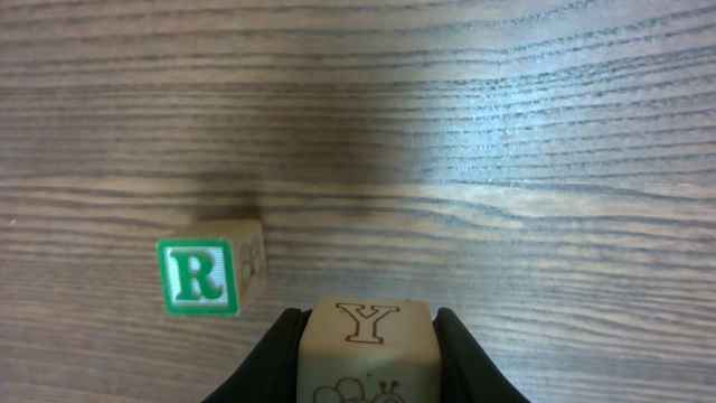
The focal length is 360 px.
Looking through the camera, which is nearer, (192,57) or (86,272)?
(192,57)

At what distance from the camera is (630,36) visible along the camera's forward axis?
13.0 cm

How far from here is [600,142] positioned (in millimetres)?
137

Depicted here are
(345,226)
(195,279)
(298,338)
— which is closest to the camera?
(298,338)

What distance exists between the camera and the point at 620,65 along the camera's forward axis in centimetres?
13.2

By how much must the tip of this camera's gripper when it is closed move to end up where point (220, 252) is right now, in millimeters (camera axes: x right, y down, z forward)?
(-49, -16, 35)

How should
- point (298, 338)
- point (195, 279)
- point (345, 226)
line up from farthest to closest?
point (345, 226)
point (195, 279)
point (298, 338)

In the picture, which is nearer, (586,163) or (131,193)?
(586,163)

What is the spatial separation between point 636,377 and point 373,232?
12.6 cm

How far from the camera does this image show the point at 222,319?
169 millimetres

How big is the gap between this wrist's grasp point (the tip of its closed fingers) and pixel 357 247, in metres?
0.06

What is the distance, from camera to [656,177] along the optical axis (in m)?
0.14

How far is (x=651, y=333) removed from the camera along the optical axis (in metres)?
0.15

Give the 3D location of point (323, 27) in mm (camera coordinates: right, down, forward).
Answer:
(-14, -69, 142)

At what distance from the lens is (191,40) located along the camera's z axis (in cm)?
14.9

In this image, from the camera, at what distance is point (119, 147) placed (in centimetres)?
16.1

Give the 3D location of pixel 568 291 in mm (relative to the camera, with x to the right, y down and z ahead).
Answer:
(86, 36, 148)

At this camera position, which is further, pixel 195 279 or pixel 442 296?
pixel 442 296

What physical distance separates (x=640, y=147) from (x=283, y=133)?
13.8cm

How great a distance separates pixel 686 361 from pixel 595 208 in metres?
0.07

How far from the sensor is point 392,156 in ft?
0.48

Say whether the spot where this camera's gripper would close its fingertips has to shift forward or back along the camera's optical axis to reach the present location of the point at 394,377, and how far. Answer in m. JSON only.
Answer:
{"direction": "back", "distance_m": 0.020}

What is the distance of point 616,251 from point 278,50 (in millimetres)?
157

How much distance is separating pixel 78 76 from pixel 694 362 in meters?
0.28

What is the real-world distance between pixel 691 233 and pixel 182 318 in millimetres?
218

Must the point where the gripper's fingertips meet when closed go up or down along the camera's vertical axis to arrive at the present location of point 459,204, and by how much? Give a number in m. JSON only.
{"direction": "up", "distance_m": 0.033}

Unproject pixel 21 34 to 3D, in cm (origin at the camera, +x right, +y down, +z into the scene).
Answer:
(-14.7, -7.3, 15.7)
